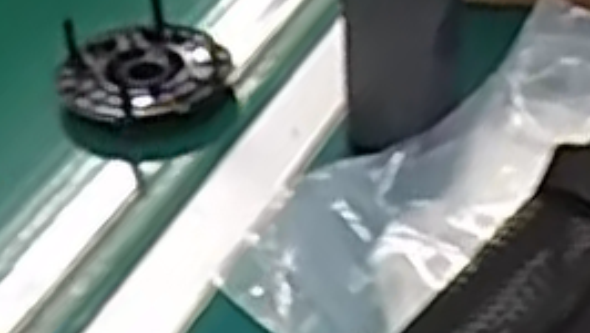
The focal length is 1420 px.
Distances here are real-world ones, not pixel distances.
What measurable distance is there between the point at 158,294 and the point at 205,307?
0.092 feet

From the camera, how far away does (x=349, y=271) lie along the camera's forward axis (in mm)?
663

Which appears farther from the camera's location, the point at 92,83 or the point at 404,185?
the point at 92,83

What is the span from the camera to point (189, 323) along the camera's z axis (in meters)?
0.658

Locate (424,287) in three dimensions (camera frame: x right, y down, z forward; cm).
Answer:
(5.7, 5.3, 61.9)

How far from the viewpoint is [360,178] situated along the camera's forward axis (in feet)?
2.300

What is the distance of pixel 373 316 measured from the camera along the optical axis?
25.14 inches

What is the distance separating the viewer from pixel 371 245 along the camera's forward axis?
2.115 feet

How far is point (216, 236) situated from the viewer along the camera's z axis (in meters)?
0.683

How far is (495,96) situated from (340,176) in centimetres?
8.9

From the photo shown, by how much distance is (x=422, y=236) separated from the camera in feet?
2.045

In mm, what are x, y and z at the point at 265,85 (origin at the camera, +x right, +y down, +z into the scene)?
(-16, -42, 742)

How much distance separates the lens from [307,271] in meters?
0.647

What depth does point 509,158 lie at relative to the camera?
65.6cm

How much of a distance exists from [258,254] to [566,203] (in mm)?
155

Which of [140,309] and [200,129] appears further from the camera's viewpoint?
[200,129]

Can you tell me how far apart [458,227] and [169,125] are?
0.635ft

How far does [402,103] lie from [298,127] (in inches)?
2.24

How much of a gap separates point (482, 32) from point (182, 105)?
16.3cm

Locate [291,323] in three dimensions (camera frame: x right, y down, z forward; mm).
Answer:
(-2, 70, 635)

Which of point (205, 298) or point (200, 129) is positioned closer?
point (205, 298)
